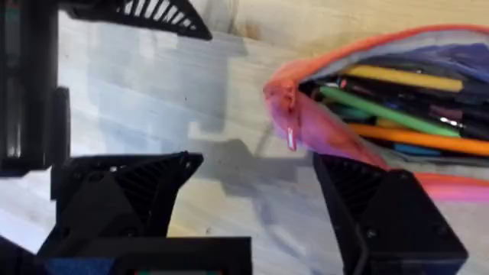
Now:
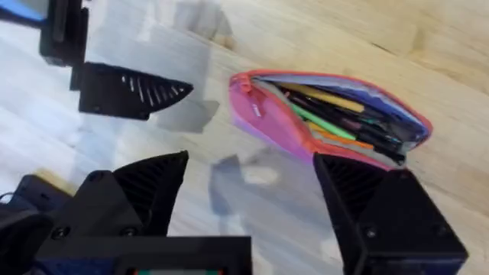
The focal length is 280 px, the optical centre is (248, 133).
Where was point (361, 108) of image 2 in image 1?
[459, 85]
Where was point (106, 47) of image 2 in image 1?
[116, 71]
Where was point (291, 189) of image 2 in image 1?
hidden
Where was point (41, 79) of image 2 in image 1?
hidden
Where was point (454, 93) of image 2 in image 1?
out of view
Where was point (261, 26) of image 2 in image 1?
out of view
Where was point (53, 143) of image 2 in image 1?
hidden
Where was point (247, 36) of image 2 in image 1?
[274, 16]
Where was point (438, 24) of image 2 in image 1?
out of view
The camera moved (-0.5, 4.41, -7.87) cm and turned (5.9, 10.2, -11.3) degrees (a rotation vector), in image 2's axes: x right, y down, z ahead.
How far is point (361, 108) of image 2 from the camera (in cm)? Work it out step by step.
Match in image 1: (459, 85)
Lens distortion: small
Without the rotation = (459, 85) rotated by (-5.9, -10.2, 11.3) degrees = (391, 151)
Shift in y = 151 − 108 = 43 px
Pixels from centre = 151 − 133 = 18 px
Depth = (focal length × move down − pixels from centre × move ahead) ÷ shift = (280 × 4.41 − 18 × (-7.87)) ÷ 43 = (1234.8 − (-141.66)) ÷ 43 = 1376.46 ÷ 43 = 32.0 cm
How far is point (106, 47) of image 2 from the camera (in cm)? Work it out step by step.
Match in image 1: (116, 71)
Lens distortion: small
Without the rotation = (116, 71) rotated by (-5.9, -10.2, 11.3) degrees = (67, 64)
Shift in x = 67 − 106 = -39 px
Pixels from centre = 67 − 248 = -181 px
Depth = (focal length × move right − pixels from centre × move ahead) ÷ shift = (280 × (-0.5) − (-181) × (-7.87)) ÷ (-39) = (-140 − 1424.47) ÷ (-39) = -1564.47 ÷ (-39) = 40.1 cm
